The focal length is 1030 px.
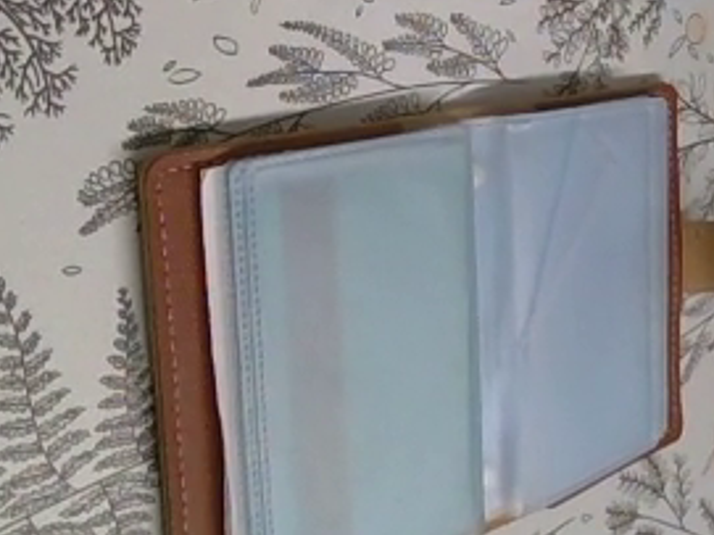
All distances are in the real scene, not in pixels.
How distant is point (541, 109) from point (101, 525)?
13.1 centimetres

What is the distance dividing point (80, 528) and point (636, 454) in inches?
5.88

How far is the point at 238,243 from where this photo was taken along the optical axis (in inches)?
7.48

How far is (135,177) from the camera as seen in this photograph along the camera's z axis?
0.19m

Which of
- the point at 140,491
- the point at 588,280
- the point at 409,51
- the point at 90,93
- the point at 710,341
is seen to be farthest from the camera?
the point at 710,341

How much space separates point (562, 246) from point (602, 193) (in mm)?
18

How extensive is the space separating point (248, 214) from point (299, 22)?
0.04 metres

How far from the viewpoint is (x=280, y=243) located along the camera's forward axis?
195 mm

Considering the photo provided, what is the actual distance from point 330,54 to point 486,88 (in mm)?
45

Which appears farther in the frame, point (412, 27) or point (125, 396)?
point (412, 27)

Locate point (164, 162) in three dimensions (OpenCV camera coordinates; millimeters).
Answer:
(-33, -19, 182)

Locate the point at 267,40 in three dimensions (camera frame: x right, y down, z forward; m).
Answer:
(-0.017, -0.044, 0.198)

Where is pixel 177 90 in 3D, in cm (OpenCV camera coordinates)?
(-3.2, -3.2, 18.8)

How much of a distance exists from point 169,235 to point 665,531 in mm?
199

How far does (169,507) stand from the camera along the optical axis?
0.648 feet

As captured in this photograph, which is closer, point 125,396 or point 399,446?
point 125,396

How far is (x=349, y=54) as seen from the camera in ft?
0.69

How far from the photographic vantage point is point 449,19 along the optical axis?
0.23 metres

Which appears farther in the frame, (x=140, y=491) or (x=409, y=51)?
(x=409, y=51)

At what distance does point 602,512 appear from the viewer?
29.1cm

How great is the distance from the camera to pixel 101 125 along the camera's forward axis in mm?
181

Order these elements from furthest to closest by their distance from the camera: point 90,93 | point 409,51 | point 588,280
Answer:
1. point 588,280
2. point 409,51
3. point 90,93

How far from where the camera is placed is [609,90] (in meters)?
0.26
